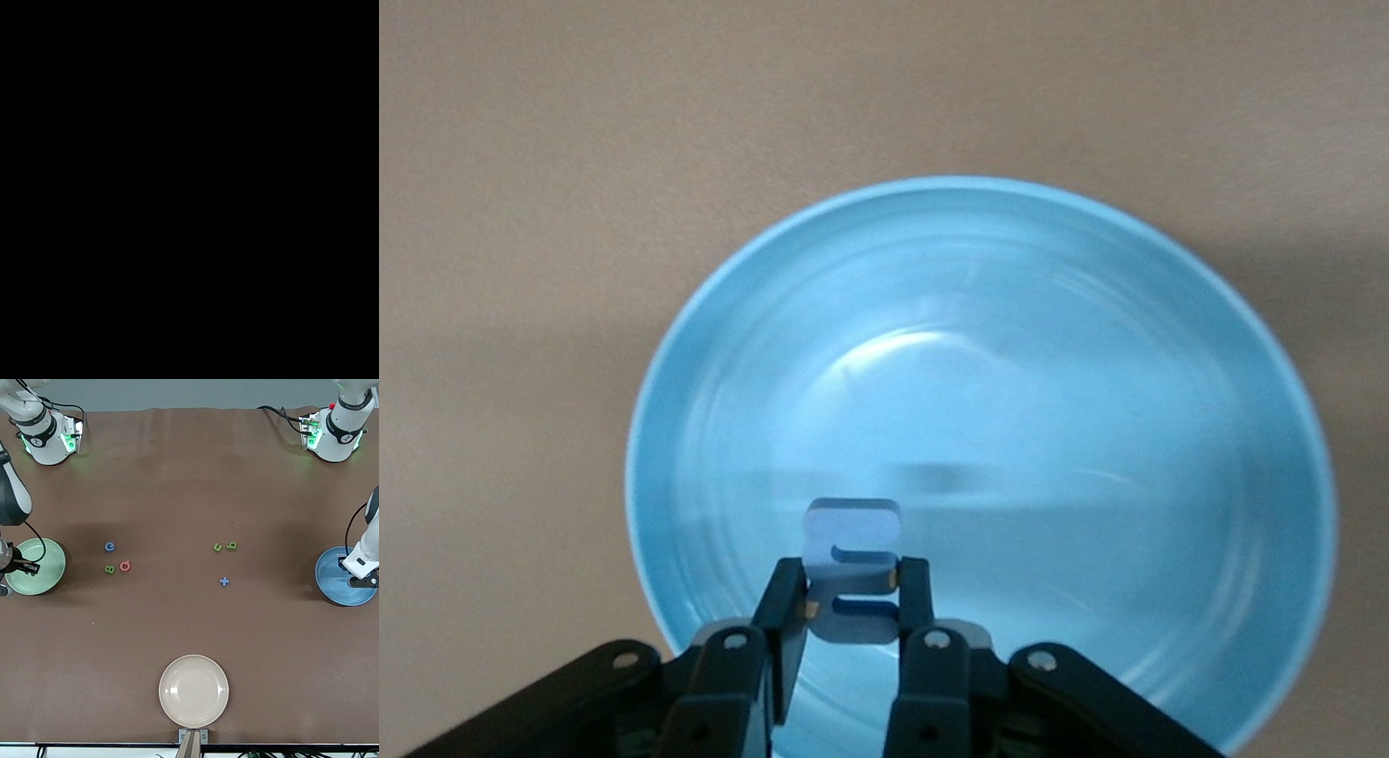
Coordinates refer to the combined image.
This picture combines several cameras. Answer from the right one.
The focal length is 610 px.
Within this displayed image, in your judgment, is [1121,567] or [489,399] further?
[489,399]

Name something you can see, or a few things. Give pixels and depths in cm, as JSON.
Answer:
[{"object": "pale blue letter", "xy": [853, 534], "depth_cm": 14.7}, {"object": "blue plate", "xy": [1137, 316], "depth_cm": 16.9}]

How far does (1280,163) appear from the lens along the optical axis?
0.163m

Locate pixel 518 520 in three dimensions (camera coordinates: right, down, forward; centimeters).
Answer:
(-14.2, 5.2, 23.3)

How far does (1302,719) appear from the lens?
192mm

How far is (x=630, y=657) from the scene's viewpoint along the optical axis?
0.110 metres

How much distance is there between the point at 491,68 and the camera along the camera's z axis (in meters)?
0.199

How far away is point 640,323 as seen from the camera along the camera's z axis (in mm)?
207

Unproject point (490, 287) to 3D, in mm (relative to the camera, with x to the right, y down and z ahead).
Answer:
(-141, -35, 215)

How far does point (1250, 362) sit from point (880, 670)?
151 millimetres

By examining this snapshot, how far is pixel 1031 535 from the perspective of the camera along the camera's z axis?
0.191 metres

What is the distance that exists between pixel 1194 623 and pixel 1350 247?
11.5 centimetres

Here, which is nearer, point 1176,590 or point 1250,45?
point 1250,45

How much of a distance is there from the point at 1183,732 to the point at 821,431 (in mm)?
129

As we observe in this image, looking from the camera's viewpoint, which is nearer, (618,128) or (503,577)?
(618,128)

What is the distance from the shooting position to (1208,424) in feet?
0.561

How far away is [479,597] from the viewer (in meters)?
0.245

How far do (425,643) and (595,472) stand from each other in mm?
122
